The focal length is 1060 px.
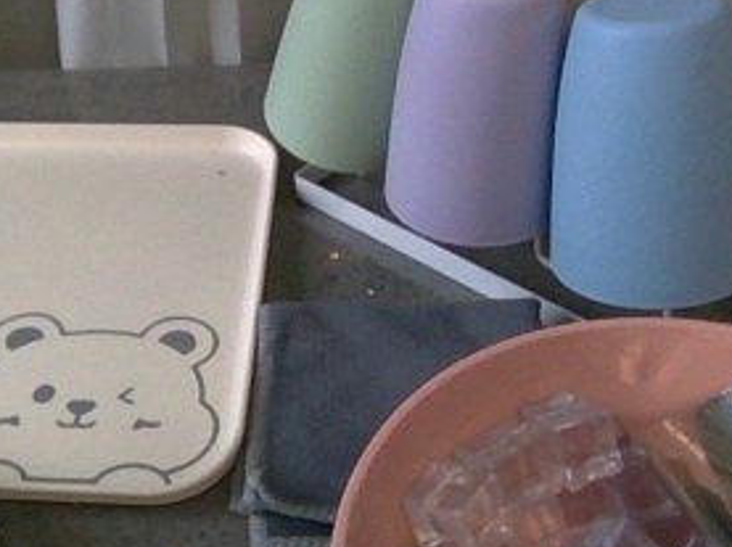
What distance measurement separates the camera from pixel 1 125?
0.590 meters

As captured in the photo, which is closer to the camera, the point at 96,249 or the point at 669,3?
the point at 669,3

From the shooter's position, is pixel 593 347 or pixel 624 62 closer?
pixel 593 347

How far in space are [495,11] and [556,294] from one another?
153mm

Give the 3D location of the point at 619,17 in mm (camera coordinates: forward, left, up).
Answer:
(372, -89, 90)

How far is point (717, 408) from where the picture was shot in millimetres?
338

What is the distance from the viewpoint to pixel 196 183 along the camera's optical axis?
0.565m

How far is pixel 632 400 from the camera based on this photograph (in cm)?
33.9

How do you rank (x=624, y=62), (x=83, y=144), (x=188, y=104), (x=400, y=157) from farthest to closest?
(x=188, y=104), (x=83, y=144), (x=400, y=157), (x=624, y=62)

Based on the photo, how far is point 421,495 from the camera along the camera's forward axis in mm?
306

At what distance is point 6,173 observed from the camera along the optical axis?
0.571 metres

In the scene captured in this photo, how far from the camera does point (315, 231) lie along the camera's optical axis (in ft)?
1.750

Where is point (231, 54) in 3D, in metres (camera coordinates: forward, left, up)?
(0.685, 0.089, 0.145)

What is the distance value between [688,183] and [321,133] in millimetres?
173

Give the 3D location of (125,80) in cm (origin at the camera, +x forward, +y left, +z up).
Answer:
(66.7, 15.6, 12.5)

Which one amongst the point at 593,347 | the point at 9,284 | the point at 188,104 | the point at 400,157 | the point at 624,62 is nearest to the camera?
the point at 593,347

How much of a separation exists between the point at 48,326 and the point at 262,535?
0.510 feet

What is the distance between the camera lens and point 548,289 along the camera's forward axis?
497 millimetres

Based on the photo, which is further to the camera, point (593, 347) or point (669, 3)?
point (669, 3)

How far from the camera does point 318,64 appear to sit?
0.465m

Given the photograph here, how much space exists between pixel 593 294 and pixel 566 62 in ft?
0.292

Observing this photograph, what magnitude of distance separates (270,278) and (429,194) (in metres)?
0.100

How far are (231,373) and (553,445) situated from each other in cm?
16.4
